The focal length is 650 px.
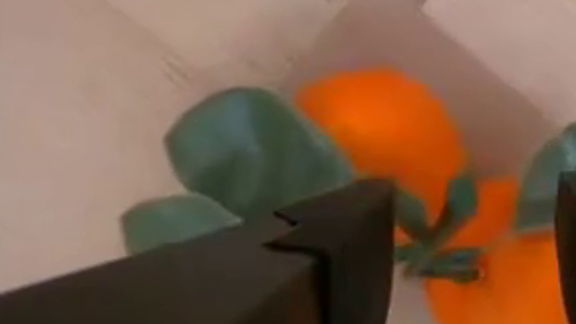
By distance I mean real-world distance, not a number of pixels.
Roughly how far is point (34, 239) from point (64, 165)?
2.1cm

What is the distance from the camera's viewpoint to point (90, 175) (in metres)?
0.178

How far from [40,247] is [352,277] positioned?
12.7cm

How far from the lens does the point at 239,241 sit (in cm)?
7.2

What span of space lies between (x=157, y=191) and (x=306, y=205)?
97 millimetres

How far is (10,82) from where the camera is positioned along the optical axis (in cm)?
17.5

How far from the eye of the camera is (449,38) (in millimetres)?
162

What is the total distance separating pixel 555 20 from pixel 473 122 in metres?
0.035

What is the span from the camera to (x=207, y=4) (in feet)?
0.543

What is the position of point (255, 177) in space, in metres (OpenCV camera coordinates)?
(-0.005, 0.003, 0.122)

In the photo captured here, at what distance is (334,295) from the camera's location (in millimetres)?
69

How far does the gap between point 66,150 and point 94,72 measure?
2.1cm

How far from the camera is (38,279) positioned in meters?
0.185

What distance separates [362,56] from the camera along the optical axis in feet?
0.542

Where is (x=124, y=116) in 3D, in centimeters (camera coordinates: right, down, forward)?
(-4.0, -1.2, 17.3)

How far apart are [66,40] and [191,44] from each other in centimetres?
3.1

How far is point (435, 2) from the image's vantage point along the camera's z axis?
161 millimetres

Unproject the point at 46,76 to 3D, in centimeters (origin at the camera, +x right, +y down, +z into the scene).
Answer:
(-5.9, -2.2, 17.3)
